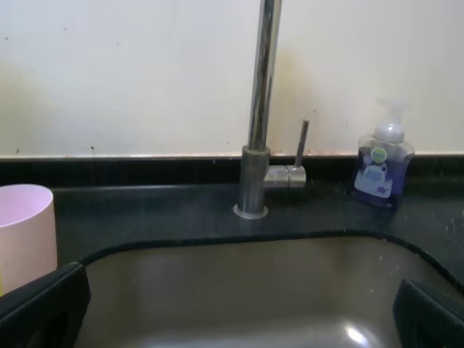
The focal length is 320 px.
Which side of the pink cup, left or right in the camera view, faces away from the soap bottle at (385,153)?
Answer: left
If you nudge a selection box from the soap bottle at (385,153) to the faucet on this image using arrow keys, do you press right or left?
Answer: left
If the pink cup were pushed a little toward the right edge of the frame, would it get farther from the centre?
Answer: no
